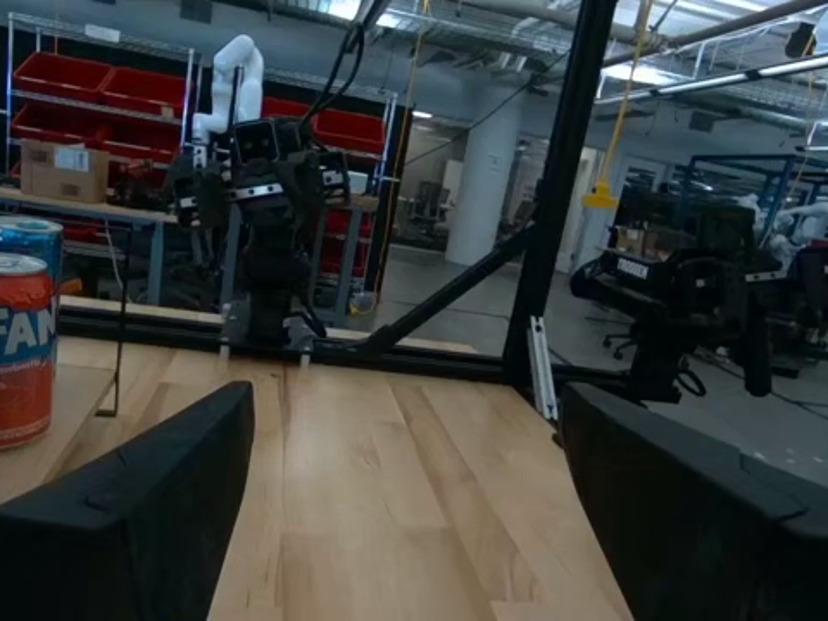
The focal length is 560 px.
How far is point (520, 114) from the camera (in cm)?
514.3
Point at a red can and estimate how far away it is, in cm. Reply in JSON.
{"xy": [25, 328], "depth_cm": 35.2}
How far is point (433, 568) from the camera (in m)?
0.400
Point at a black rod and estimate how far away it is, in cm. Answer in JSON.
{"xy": [564, 140], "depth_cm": 73.8}
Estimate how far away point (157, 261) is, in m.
3.052
